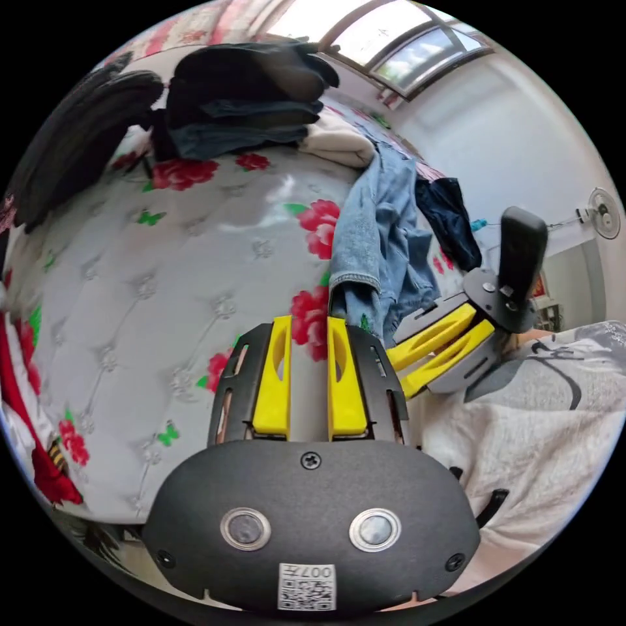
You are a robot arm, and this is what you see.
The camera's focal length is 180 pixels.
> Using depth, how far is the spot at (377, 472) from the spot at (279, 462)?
3 cm.
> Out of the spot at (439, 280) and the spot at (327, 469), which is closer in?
The spot at (327, 469).
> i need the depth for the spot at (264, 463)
4 cm.
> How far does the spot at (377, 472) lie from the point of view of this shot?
4 cm.
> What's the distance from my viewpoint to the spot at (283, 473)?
4 cm.
